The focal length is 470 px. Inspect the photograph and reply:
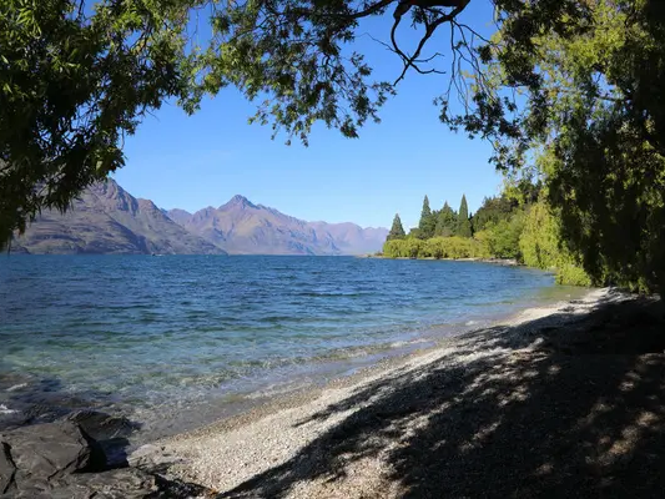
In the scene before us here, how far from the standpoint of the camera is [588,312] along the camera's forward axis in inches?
667

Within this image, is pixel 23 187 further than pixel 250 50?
No

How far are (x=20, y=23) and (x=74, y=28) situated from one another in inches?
12.6

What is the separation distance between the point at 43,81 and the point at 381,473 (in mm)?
5073

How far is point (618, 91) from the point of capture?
1016 cm

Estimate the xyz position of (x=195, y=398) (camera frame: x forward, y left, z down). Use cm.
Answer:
(1184, 344, 374)

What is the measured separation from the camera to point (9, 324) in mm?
23561

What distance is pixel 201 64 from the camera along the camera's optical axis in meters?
7.90

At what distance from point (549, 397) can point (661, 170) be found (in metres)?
4.75

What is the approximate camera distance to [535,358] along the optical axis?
27.6ft

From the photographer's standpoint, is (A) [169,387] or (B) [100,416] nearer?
(B) [100,416]

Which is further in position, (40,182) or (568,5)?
(568,5)

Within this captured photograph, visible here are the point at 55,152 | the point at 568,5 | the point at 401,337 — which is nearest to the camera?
the point at 55,152

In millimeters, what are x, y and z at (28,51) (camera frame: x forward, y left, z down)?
(2821, 1813, -1178)

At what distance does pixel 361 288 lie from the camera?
49.5 meters

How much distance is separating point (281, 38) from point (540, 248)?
3284cm

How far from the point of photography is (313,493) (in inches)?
214

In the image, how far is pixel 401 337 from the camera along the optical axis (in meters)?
19.7

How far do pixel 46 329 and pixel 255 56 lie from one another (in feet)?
65.3

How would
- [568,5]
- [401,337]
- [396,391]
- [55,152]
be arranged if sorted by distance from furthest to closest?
[401,337] > [396,391] > [568,5] > [55,152]

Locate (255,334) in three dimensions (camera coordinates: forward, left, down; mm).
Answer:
(21117, 3459, 3825)

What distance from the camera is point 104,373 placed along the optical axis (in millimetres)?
14437

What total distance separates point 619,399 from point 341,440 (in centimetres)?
373
